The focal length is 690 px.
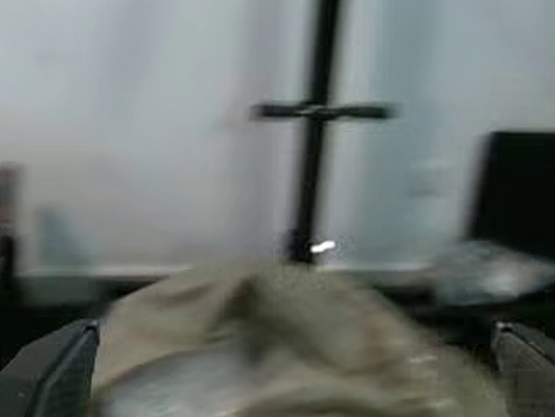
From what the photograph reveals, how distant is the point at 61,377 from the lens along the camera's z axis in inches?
3.44

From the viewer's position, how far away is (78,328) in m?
0.10

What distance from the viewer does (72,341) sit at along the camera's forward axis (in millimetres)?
98

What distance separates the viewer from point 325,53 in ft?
3.27

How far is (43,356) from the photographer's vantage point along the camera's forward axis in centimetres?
9.1

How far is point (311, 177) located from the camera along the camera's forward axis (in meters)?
1.08

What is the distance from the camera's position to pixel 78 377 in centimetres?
9.4

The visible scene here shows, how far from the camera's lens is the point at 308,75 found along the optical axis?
103.0 centimetres

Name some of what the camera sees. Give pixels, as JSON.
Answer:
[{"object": "white wall", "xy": [17, 26]}]
